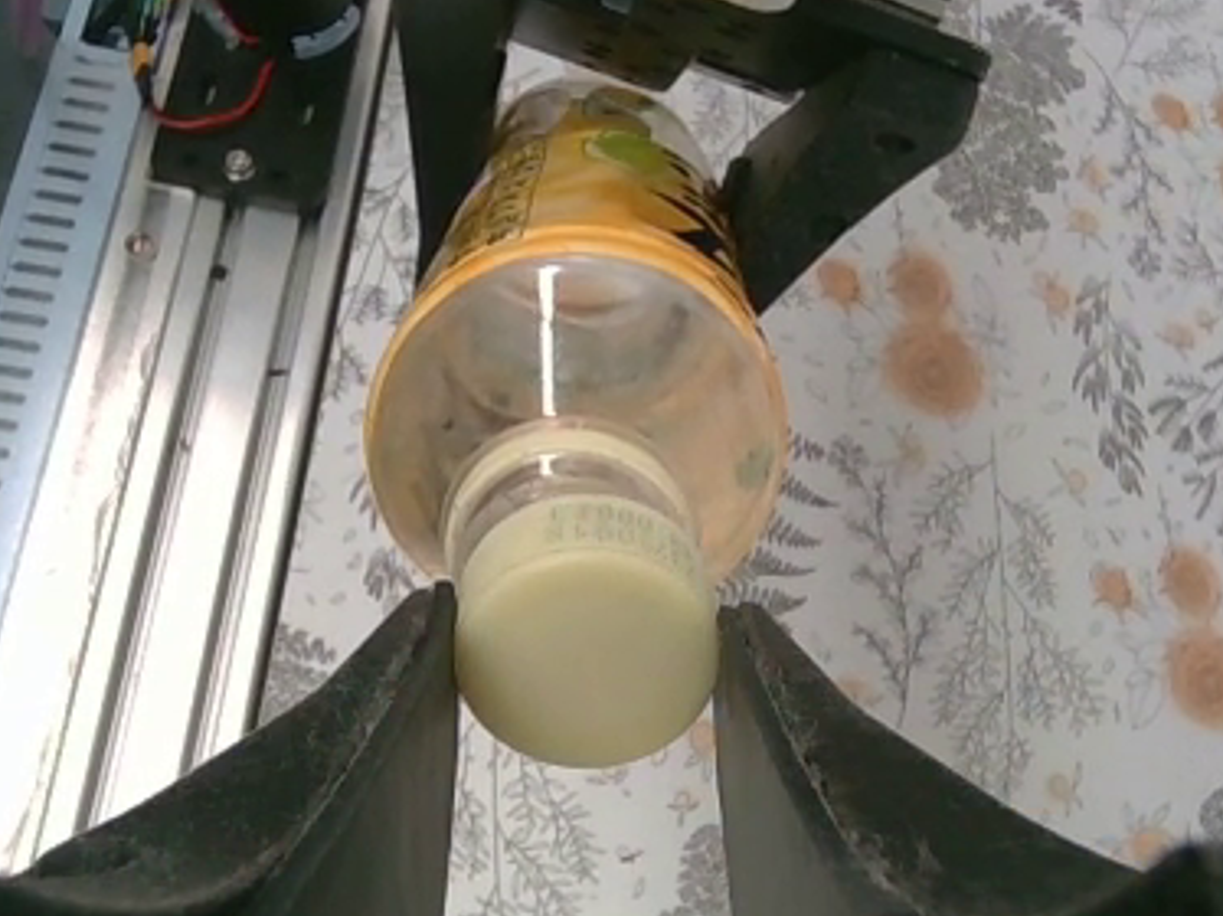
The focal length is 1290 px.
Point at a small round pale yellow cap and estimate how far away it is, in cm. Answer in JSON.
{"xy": [586, 600], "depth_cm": 14.0}
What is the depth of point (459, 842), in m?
0.45
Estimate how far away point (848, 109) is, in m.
0.22
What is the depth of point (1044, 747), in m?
0.51
